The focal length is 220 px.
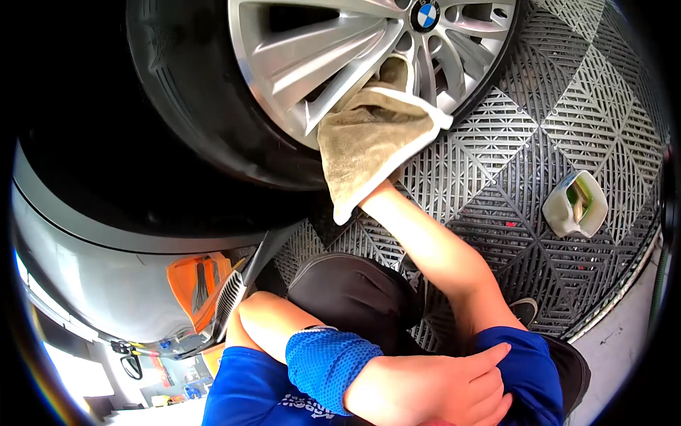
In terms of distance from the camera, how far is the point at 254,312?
22.3 cm

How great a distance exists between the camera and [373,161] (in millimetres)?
255

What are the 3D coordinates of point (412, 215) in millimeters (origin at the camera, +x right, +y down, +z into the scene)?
(92, 22, 292)

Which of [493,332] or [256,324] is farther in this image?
[256,324]

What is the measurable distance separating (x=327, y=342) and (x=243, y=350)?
0.439 feet

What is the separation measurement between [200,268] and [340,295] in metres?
1.082

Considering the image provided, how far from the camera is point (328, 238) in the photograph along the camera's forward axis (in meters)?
0.832

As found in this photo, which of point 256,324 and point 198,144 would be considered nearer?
point 198,144

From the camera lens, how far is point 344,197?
0.290 m

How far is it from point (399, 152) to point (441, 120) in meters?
0.077

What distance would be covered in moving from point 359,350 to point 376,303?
0.111m

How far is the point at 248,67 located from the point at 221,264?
1008 millimetres

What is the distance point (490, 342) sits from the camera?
0.497 ft

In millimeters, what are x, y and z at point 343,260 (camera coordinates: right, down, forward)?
(-4, 78, 274)

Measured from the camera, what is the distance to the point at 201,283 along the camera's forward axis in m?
0.885

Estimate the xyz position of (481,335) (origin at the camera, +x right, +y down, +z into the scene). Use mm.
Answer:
(144, 144, 163)

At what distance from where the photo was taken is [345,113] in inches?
9.67

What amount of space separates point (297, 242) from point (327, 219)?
0.210m

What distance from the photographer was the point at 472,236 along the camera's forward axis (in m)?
0.507

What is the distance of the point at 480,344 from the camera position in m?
0.156
